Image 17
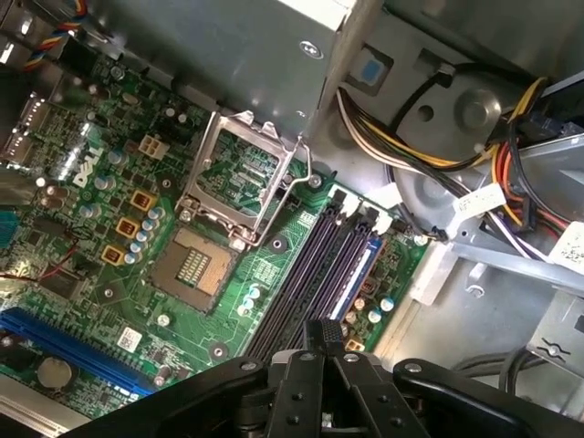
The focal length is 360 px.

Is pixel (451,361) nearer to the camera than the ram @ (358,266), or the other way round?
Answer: the ram @ (358,266)
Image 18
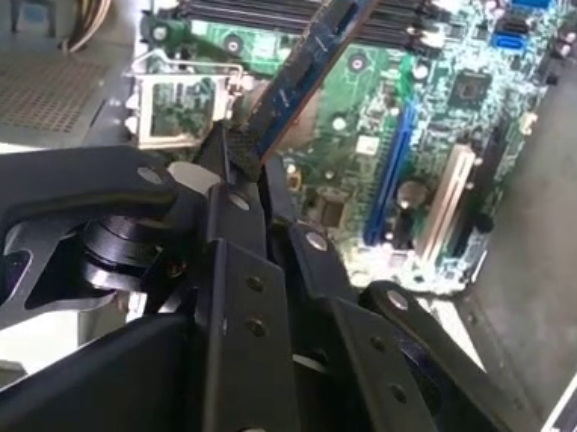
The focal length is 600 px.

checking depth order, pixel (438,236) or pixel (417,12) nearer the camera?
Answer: pixel (417,12)
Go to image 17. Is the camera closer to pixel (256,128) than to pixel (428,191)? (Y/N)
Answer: Y
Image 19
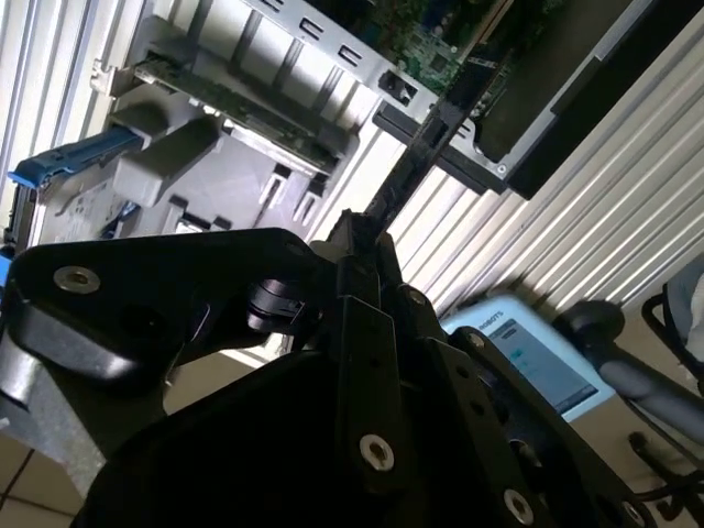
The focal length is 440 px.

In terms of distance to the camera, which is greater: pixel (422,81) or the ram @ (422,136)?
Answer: pixel (422,81)
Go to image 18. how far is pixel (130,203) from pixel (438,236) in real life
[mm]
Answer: about 341 millimeters
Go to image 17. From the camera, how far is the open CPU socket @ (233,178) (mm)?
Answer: about 215 millimeters
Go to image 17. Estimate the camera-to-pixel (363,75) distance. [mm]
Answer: about 220 millimeters
